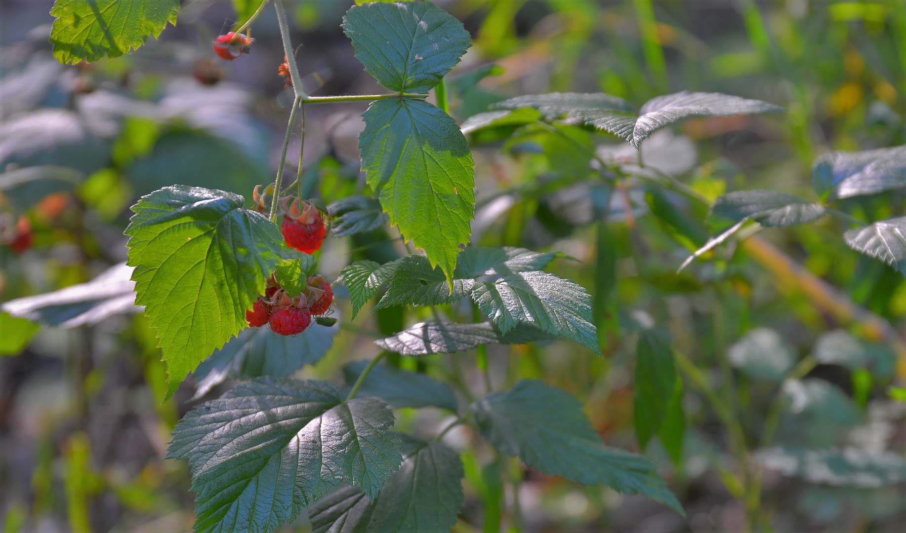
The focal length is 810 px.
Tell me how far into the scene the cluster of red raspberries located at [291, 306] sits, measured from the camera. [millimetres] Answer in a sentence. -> The estimated depth of the cluster of red raspberries located at [291, 306] from the camera is 242 millimetres.
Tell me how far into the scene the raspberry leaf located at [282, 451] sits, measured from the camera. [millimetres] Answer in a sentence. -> The estimated depth of the raspberry leaf located at [282, 451] from the camera is 237 millimetres.
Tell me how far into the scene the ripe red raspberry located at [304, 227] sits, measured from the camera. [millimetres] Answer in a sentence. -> The estimated depth of the ripe red raspberry located at [304, 227] from the camera is 247 millimetres.
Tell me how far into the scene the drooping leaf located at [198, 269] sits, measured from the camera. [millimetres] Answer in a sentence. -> The estimated depth of the drooping leaf located at [198, 269] from the camera is 229 millimetres.
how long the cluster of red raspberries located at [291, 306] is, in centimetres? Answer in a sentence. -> The true length of the cluster of red raspberries located at [291, 306], not its pixel size, is 2.7 centimetres.
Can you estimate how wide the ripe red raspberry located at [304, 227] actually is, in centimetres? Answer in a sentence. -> The real-world width of the ripe red raspberry located at [304, 227] is close to 1.3 centimetres.
